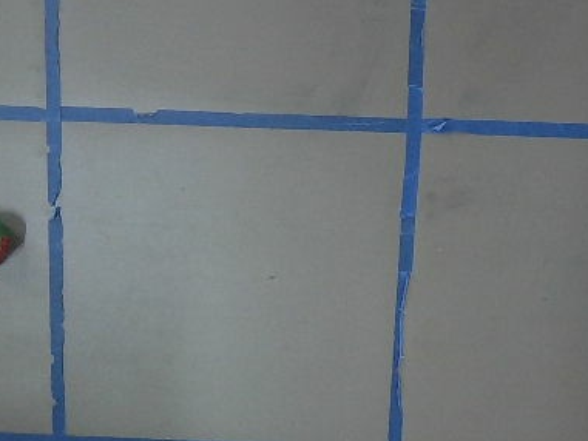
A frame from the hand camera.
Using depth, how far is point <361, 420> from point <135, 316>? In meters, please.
0.177 m.
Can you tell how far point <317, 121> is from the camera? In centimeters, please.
48.1 cm.
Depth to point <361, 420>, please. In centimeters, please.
51.7 cm.
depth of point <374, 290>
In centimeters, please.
49.9 cm.
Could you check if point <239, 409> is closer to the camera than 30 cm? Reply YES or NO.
NO.
